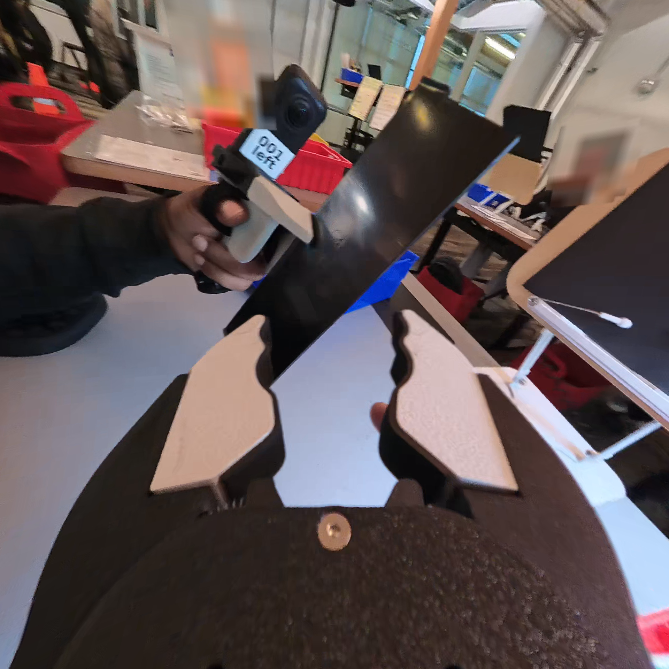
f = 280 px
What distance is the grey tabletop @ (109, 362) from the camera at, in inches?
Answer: 12.4 inches
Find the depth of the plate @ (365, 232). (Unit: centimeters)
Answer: 14.0 centimeters
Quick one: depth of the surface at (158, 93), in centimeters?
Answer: 111.2 centimeters
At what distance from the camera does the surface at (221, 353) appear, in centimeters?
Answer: 10.0 centimeters
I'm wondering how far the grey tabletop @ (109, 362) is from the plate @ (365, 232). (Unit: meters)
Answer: 0.331 meters
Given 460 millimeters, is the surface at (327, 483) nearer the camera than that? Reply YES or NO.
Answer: YES
